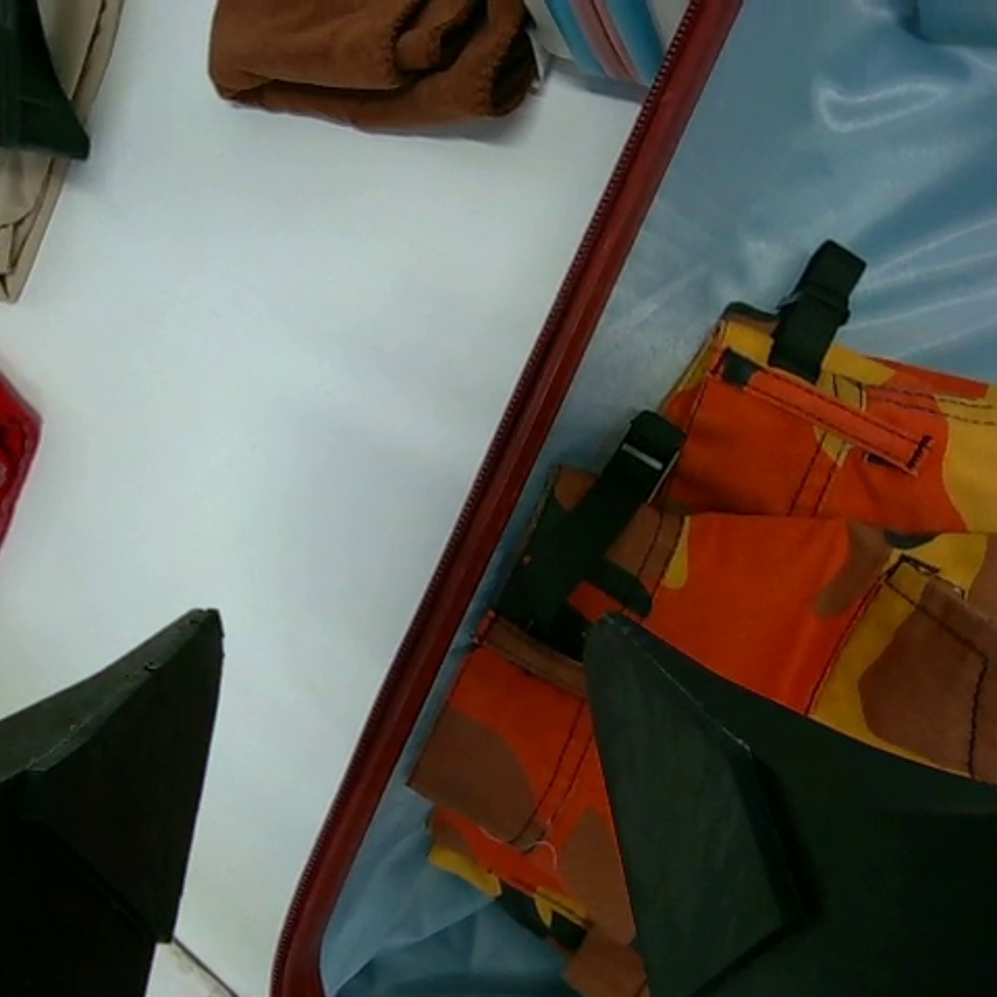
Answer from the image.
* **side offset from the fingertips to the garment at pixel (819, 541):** right 12 cm
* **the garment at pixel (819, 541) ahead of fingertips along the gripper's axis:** 7 cm
